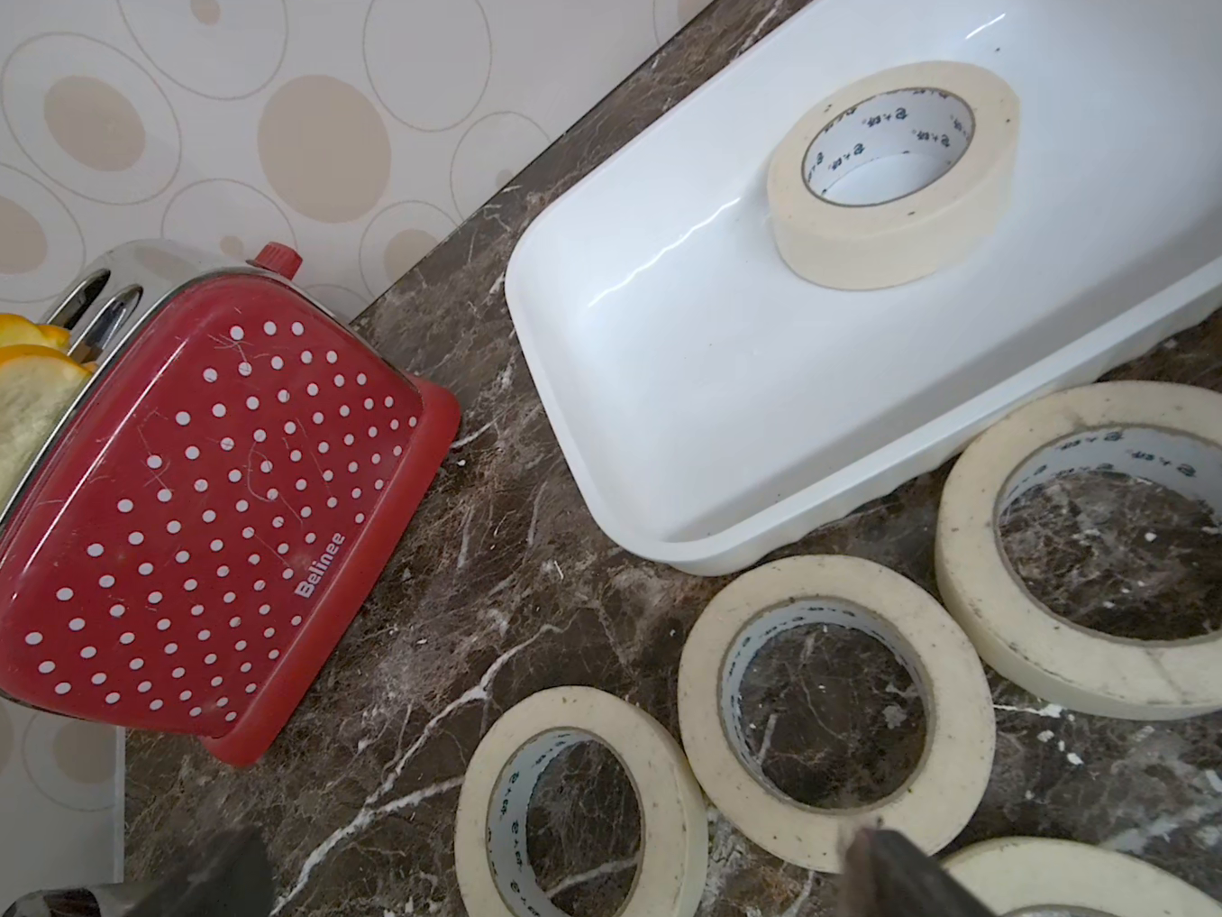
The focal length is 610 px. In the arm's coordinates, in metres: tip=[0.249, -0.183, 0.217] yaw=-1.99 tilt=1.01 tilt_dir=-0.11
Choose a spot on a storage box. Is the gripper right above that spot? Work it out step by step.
Storage box: pixel (681, 350)
Spot straight below the gripper: (754, 851)
Error right in the picture ≈ -0.010 m
Error up in the picture ≈ 0.259 m
Picture right, in the arm's axes = (cos(yaw), sin(yaw)) = (cos(-1.99), sin(-1.99)) = (-0.407, -0.913)
Picture up, in the arm's axes = (-sin(yaw), cos(yaw)) = (0.913, -0.407)
Move = error right × picture right + error up × picture up = -0.010 × (-0.407, -0.913) + 0.259 × (0.913, -0.407) = (0.241, -0.096) m
New position = tip + move = (0.249, -0.183) + (0.241, -0.096) = (0.490, -0.279) m
Distance to move = √(0.241² + (-0.096)²) = 0.259 m
Lined up (within 0.02 m)? 0.259 ≥ 0.02, so no
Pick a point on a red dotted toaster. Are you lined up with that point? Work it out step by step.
Red dotted toaster: pixel (203, 539)
Spot straight below the gripper: (754, 851)
Error right in the picture ≈ -0.252 m
Error up in the picture ≈ 0.141 m
Picture right, in the arm's axes = (cos(yaw), sin(yaw)) = (cos(-1.99), sin(-1.99)) = (-0.407, -0.913)
Picture up, in the arm's axes = (-sin(yaw), cos(yaw)) = (0.913, -0.407)
Move = error right × picture right + error up × picture up = -0.252 × (-0.407, -0.913) + 0.141 × (0.913, -0.407) = (0.231, 0.173) m
New position = tip + move = (0.249, -0.183) + (0.231, 0.173) = (0.480, -0.010) m
Distance to move = √(0.231² + 0.173²) = 0.289 m
Lined up (within 0.02 m)? 0.289 ≥ 0.02, so no
